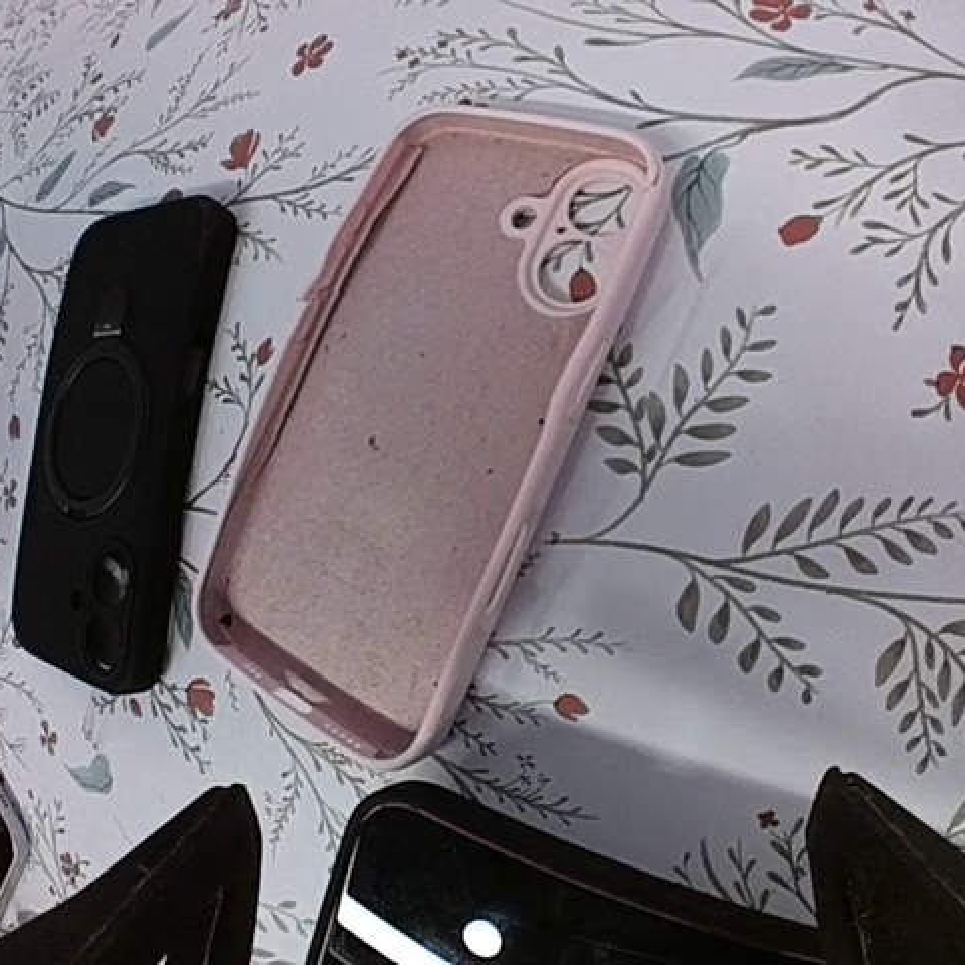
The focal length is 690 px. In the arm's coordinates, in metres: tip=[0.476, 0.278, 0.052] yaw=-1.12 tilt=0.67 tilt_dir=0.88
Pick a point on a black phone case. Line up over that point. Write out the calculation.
Black phone case: at (139, 316)
Spot straight below the gripper: (597, 762)
Gap right in the picture ≈ -0.130 m
Gap up in the picture ≈ 0.116 m
Picture right, in the arm's axes = (cos(yaw), sin(yaw)) = (cos(-1.12), sin(-1.12)) = (0.436, -0.900)
Picture up, in the arm's axes = (-sin(yaw), cos(yaw)) = (0.900, 0.436)
Move = gap right × picture right + gap up × picture up = -0.130 × (0.436, -0.900) + 0.116 × (0.900, 0.436) = (0.048, 0.168) m
Target = tip + move = (0.476, 0.278) + (0.048, 0.168) = (0.524, 0.446) m
Distance to move = √(0.048² + 0.168²) = 0.175 m
Lined up to begin with (within 0.02 m)? 0.175 ≥ 0.02, so no
